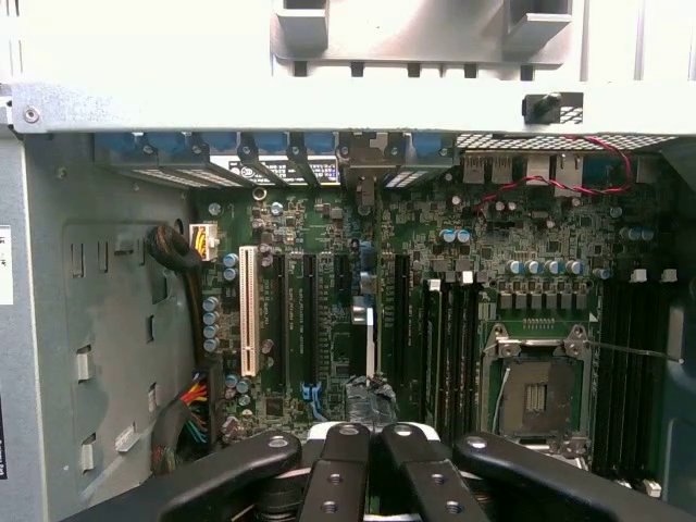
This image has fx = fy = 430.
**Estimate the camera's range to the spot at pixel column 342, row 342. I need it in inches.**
11.6 inches.

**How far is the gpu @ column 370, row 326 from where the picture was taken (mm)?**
219 millimetres.

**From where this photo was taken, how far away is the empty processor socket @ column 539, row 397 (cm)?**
29.7 centimetres.

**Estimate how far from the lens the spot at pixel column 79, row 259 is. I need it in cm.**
17.1 centimetres.

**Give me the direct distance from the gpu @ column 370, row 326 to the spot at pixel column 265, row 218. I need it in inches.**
4.5 inches.

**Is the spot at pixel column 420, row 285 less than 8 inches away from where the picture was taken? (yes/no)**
No.

